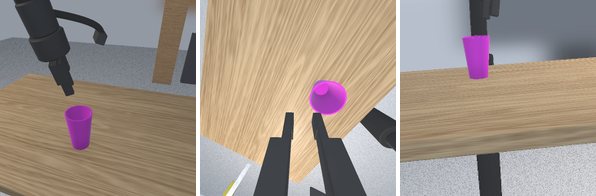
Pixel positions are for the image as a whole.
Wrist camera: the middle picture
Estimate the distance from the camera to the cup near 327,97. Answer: 238 millimeters
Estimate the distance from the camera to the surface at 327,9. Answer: 204 millimeters
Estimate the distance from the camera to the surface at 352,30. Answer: 210 millimeters
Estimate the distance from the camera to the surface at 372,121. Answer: 315 millimeters
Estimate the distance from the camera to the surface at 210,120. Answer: 375 millimeters
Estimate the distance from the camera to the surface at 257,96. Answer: 305 millimeters
